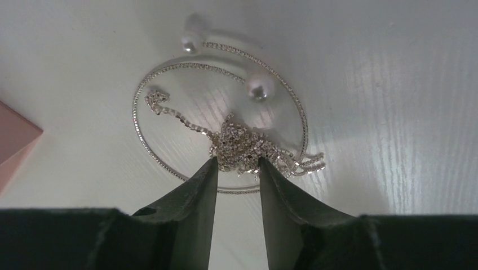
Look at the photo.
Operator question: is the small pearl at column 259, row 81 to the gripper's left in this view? No
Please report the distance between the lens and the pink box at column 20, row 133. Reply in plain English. 17 cm or so.
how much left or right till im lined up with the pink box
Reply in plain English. 16 cm left, roughly.
